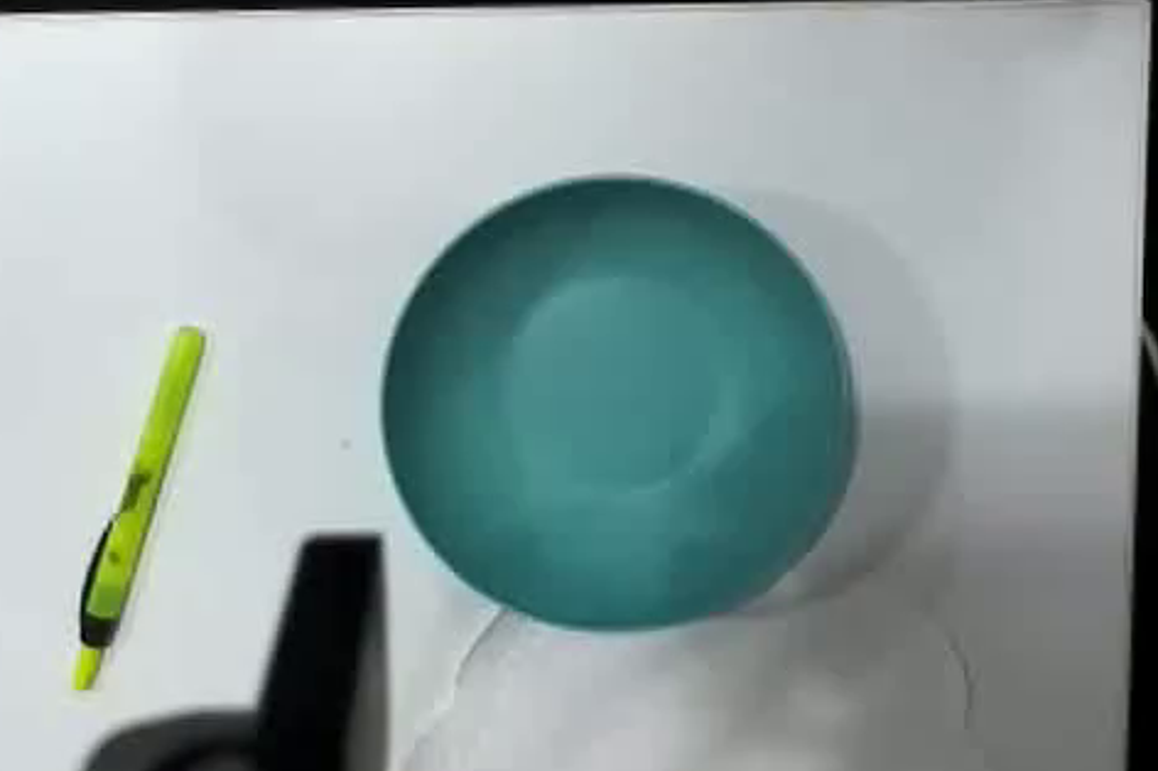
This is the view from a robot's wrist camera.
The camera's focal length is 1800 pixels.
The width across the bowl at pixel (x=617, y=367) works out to 18 centimeters.
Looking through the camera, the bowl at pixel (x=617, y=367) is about 73 centimeters away.
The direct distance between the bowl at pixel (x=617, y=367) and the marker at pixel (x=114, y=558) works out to 22 centimeters.
